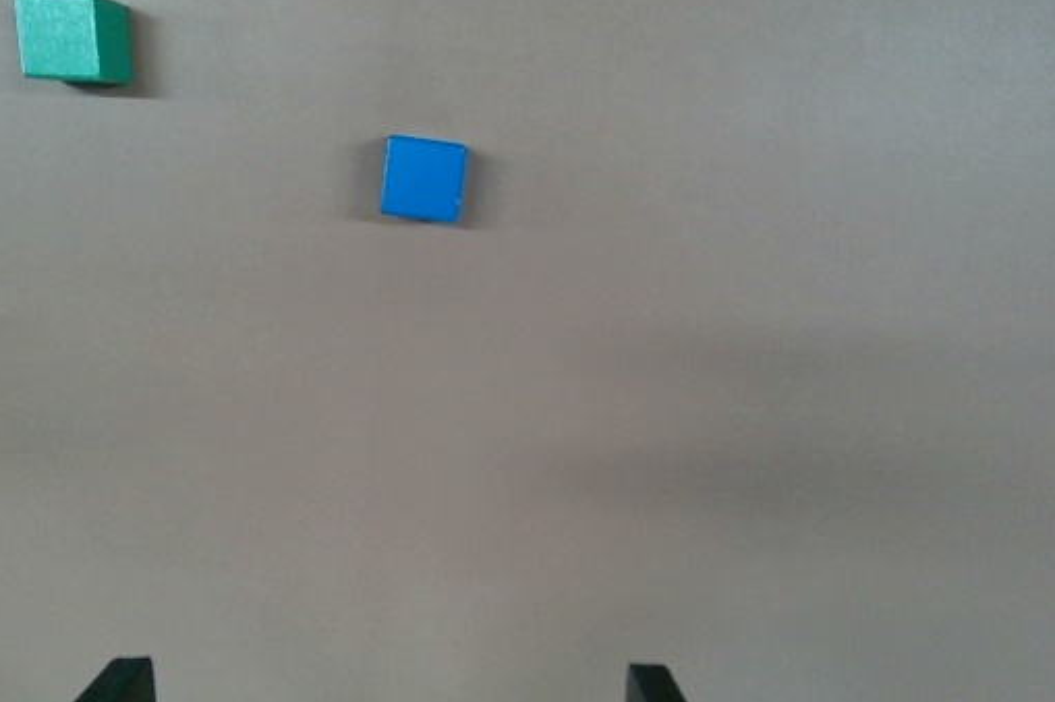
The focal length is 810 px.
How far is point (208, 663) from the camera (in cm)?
67.7
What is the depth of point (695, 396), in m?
0.60
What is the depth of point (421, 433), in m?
0.61
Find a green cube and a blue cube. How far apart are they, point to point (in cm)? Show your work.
Green cube: pixel (71, 36), depth ≈ 47.9 cm
Blue cube: pixel (423, 177), depth ≈ 51.0 cm
Offset in the image plane ≈ 22.5 cm
Depth offset = 51.0 - 47.9 = 3.1 cm
Distance = √(offset in the image plane² + depth offset²) = √(22.5² + 3.1²) = 22.7 cm
